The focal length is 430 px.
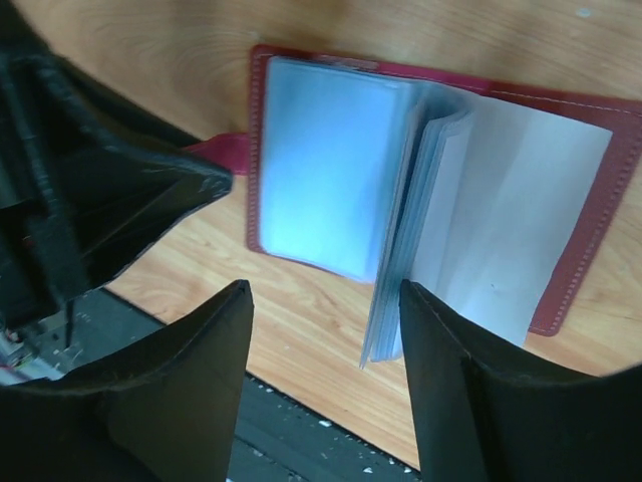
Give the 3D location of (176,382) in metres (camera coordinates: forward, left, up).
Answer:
(0.076, 0.026, -0.025)

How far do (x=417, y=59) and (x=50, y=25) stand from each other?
19.5 centimetres

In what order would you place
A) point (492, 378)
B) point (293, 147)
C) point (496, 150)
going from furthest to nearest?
point (293, 147) → point (496, 150) → point (492, 378)

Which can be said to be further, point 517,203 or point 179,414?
point 517,203

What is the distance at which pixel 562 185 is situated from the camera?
16.2 centimetres

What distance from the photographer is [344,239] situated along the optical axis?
0.205m

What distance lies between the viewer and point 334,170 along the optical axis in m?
0.192

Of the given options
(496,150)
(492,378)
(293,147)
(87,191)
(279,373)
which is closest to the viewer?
(492,378)

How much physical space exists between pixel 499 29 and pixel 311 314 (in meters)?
0.166

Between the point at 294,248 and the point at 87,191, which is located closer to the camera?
the point at 87,191

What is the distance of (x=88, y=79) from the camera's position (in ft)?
0.486

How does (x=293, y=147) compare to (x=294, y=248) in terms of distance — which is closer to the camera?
(x=293, y=147)

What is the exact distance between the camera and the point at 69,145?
0.122 m

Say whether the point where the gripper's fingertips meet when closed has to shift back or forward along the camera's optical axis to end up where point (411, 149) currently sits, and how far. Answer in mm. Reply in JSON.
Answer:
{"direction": "forward", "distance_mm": 20}

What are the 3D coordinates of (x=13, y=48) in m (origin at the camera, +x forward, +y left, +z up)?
(0.090, 0.065, 0.041)

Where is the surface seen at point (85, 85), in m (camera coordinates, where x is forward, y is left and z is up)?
(0.143, 0.079, 0.052)

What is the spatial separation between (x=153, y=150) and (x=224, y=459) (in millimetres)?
101

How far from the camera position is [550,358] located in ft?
0.666

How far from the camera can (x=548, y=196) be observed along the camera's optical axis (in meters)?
0.165

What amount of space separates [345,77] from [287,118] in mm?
32

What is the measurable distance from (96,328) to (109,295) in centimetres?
3.9

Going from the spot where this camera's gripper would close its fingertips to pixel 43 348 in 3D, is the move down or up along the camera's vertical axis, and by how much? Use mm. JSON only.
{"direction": "down", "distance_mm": 74}

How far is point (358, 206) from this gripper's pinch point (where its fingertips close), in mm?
60

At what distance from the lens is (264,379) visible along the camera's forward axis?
28.6 cm

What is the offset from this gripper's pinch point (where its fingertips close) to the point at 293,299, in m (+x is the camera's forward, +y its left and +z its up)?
(0.097, 0.011, -0.016)

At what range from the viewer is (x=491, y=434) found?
0.065 meters

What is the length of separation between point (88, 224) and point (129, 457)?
0.358 feet
